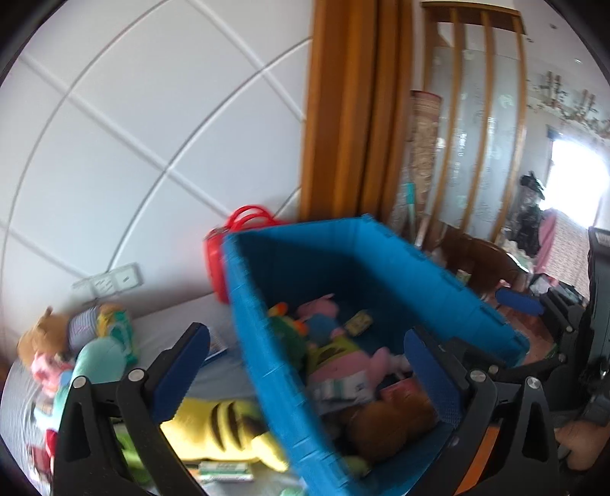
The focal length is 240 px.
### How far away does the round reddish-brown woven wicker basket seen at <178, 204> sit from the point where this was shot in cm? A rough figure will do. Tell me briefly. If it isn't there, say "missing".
missing

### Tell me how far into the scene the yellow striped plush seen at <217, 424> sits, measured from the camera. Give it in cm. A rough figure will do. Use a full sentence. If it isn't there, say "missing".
The image puts the yellow striped plush seen at <217, 424> at a depth of 32 centimetres.

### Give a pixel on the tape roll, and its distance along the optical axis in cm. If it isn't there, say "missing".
missing

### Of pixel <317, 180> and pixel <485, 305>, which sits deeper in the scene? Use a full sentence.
Ranking pixel <317, 180> and pixel <485, 305> by depth, the farther comes out as pixel <317, 180>.

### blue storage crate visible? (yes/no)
yes

